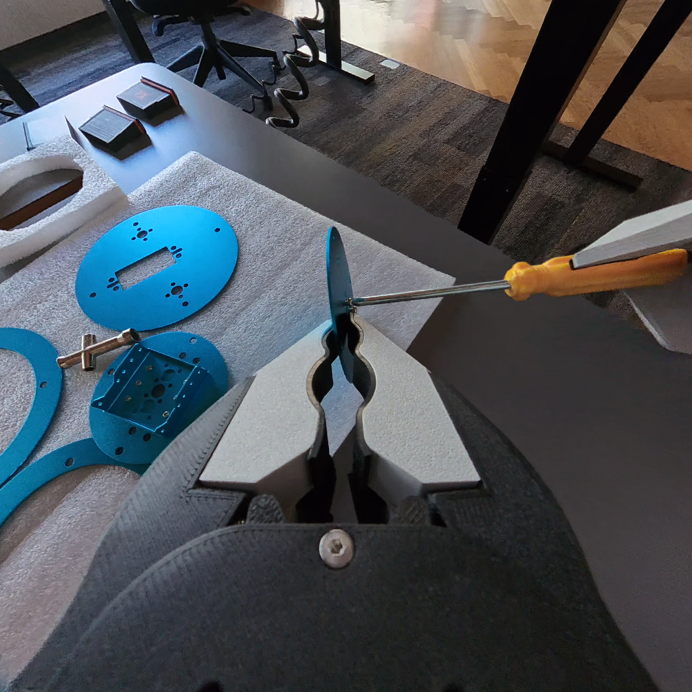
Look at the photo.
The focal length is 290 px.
how far away is the point at (529, 309) from the camera in this shot
I need it in cm. Leave out the unit. Answer: 19.5
Quick one: depth of the point at (550, 624) in cm? Leave out the unit. Answer: 4.2
For this image, determine the depth of the point at (565, 300). I need it in cm. Leave out the unit. Answer: 19.7
Which is farther from the spot the photo was taken from, the point at (186, 487) or the point at (120, 21)? Answer: point at (120, 21)
Length of the straight line joining the point at (358, 12) and the point at (529, 309) in cm? Leave out the unit. Answer: 297.4
Assess if the point at (230, 162) is at a larger distance from the camera than the point at (358, 12). Answer: nope
